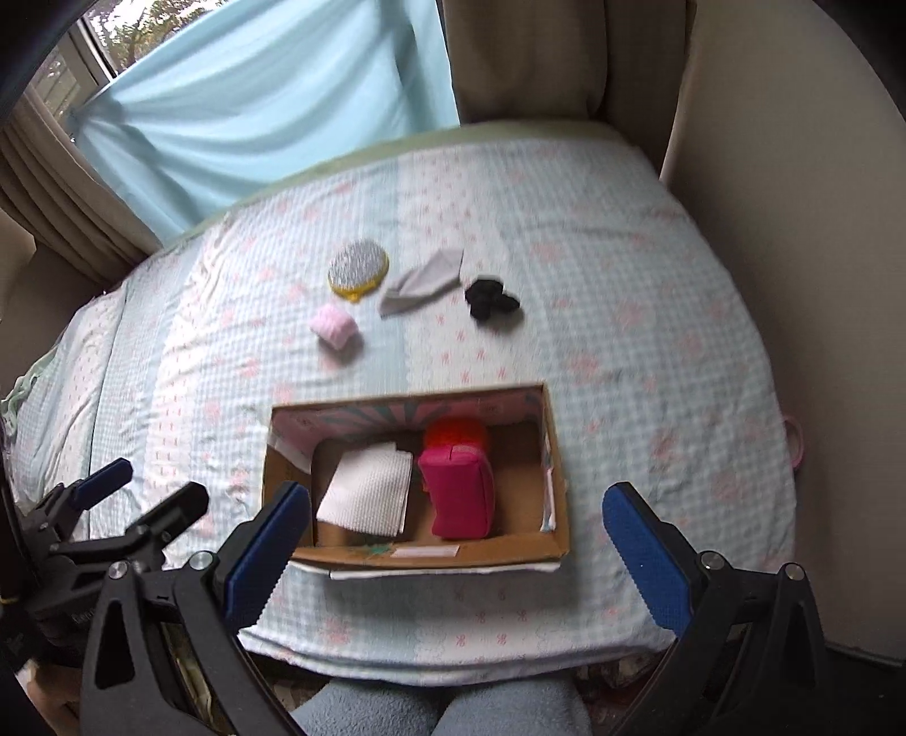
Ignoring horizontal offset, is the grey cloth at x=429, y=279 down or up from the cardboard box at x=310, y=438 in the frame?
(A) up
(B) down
(A) up

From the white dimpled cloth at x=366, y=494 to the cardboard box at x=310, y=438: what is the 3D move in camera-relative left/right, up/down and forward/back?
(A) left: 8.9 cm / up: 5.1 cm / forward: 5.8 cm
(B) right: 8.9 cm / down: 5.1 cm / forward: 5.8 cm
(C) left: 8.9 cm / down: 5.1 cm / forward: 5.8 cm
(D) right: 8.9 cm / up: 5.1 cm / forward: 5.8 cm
(A) left: 8.9 cm / up: 5.1 cm / forward: 5.8 cm

